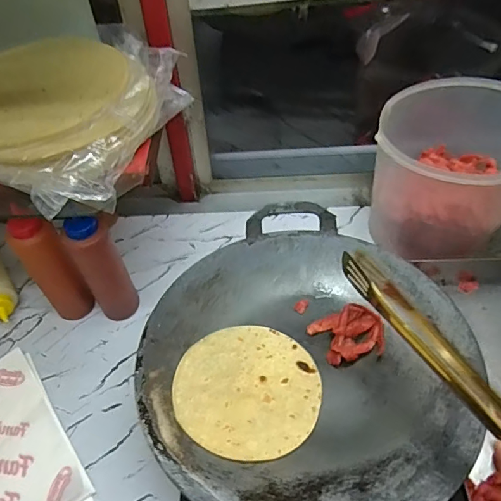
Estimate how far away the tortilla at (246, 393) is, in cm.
45.7
